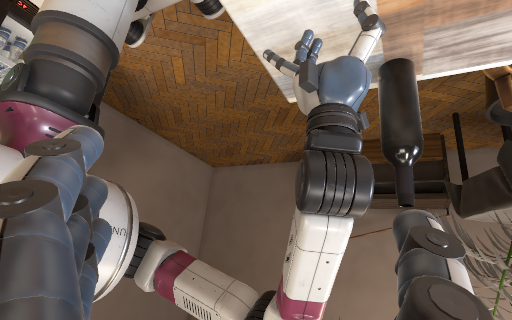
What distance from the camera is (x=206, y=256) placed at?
330.8 cm

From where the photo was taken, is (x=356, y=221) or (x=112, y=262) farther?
(x=356, y=221)

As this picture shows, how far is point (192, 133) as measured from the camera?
2.823 m

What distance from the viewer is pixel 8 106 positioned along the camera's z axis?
1.490ft

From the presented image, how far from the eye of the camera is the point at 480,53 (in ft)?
1.806

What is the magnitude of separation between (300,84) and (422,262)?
25.6 cm

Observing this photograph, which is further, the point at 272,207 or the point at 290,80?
the point at 272,207

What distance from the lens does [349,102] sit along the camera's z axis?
329 mm

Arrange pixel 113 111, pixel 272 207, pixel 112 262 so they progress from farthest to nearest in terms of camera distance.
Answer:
pixel 272 207
pixel 113 111
pixel 112 262

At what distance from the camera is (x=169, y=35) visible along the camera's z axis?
161.7cm

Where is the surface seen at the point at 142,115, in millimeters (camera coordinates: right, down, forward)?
(-1022, -401, 2579)

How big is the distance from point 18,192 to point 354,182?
0.880 ft

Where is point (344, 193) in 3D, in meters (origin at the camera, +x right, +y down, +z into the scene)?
(0.089, 0.034, 0.287)

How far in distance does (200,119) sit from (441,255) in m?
2.520

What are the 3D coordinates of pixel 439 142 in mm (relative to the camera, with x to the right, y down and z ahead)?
(1449, -138, 2261)

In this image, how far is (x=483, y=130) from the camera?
7.170ft

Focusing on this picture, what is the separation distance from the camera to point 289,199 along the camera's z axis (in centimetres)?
309.4

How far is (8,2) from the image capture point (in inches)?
53.50

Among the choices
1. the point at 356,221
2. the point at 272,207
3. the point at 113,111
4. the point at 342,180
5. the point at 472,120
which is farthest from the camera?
the point at 272,207

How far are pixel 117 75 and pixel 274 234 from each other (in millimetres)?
2074

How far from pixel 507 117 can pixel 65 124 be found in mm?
1646

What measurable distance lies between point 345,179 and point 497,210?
5.715 feet

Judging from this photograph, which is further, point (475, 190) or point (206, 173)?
point (206, 173)
